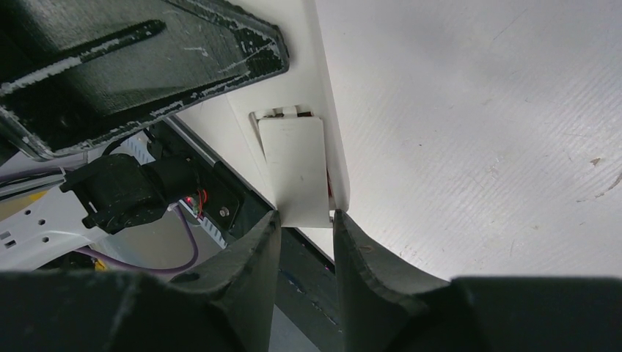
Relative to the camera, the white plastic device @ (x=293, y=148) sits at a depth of twelve centimetres.
